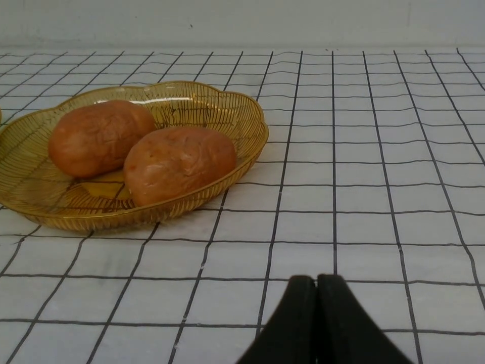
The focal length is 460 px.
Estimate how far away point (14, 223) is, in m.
0.382
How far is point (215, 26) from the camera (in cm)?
74.1
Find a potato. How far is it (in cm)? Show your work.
Pixel: (97, 132)
Edge pixels: (91, 105), (111, 170)
Span in pixels = sqrt((111 - 91)**2 + (170 - 105)**2) = 68 px
Physical span ~ 6.1 cm
Distance from the camera = focal length * physical span / span in pixels = 460 * 6.1 / 68 = 41.3 cm
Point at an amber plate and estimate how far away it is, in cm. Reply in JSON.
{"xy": [63, 202], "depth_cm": 40.4}
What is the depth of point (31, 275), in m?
0.334
